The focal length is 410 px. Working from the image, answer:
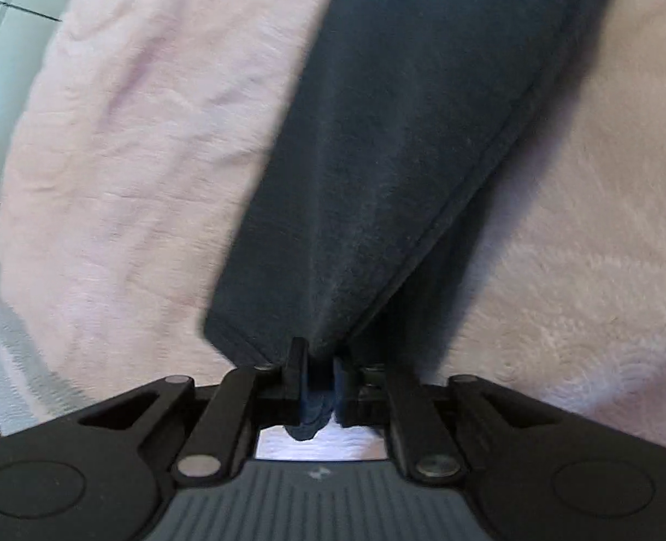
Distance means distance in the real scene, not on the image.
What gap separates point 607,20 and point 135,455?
0.683ft

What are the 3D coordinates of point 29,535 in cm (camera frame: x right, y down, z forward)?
(-4.1, 3.6, 3.5)

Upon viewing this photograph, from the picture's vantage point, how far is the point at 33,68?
3.910ft

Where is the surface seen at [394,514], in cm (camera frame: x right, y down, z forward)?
(0.9, 3.4, 4.9)

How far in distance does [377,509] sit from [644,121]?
156mm

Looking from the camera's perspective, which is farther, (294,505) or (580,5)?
(580,5)

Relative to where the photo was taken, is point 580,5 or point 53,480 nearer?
point 53,480

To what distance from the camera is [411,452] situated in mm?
63

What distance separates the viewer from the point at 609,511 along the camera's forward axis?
0.042m

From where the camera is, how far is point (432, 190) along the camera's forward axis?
142 mm

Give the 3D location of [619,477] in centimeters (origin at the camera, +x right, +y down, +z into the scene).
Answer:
(4.7, 3.4, 4.8)

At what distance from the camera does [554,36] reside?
122mm

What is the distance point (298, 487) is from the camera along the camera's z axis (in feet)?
0.178

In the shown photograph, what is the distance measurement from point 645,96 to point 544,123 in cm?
4.6

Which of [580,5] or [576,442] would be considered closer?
[576,442]

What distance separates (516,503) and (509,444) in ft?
0.048

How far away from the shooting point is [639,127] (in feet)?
0.377

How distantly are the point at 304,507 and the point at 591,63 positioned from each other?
17.4 cm

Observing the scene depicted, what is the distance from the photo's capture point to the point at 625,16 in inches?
4.47

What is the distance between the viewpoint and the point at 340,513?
0.049 m

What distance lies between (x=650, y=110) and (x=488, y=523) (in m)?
0.153
